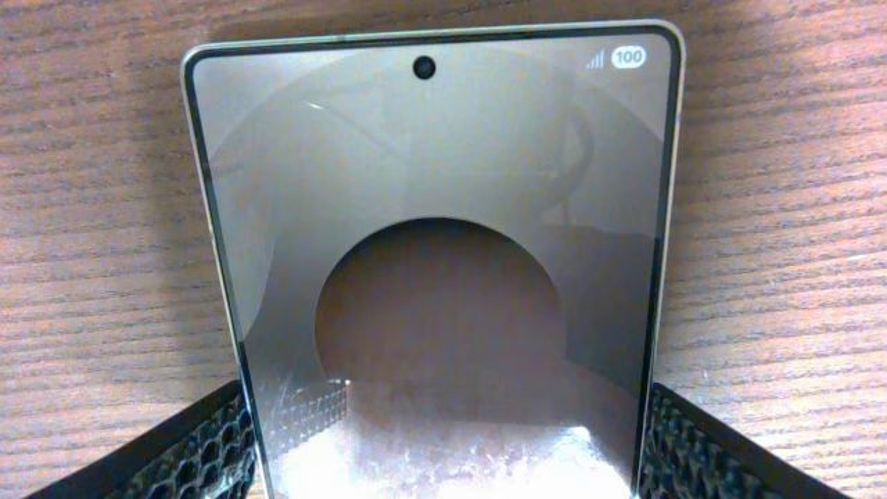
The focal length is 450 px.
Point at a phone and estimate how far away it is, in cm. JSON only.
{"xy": [435, 165], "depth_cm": 7.1}
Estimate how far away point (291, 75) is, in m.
0.068
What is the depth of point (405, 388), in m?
0.085
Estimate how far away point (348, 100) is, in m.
0.068
